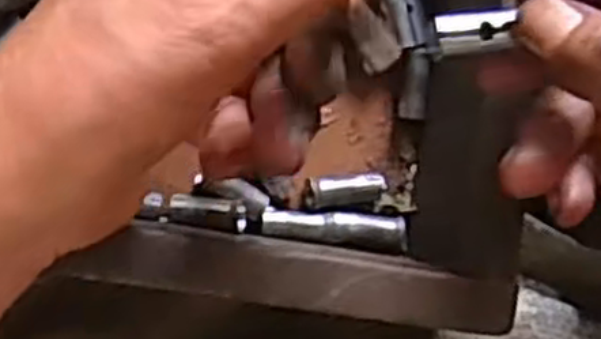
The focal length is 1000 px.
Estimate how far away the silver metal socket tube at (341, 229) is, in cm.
33.7
